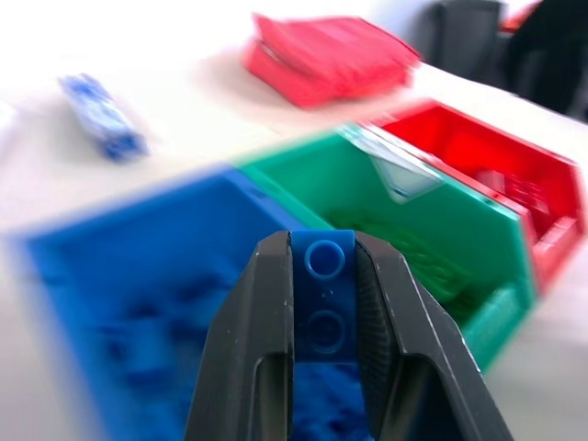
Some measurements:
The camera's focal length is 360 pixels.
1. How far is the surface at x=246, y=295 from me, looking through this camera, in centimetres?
~6.7 centimetres
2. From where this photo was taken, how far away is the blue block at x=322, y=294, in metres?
~0.083 metres
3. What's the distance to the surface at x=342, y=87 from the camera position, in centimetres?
~48.1 centimetres
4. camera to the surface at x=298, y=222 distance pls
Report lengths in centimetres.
~19.3 centimetres
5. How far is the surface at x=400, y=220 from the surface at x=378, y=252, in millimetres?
~213 millimetres
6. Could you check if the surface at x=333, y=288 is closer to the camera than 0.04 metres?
no
